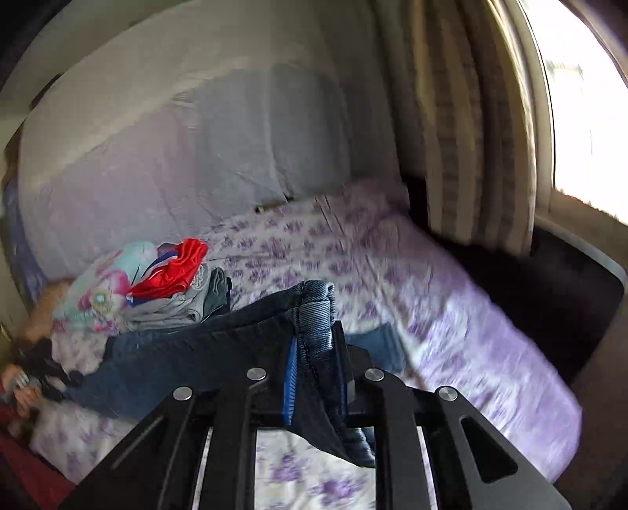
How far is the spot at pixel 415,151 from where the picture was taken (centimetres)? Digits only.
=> 73.0
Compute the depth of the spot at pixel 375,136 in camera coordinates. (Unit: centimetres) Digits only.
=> 74.8
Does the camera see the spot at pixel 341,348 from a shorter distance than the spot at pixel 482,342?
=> Yes.
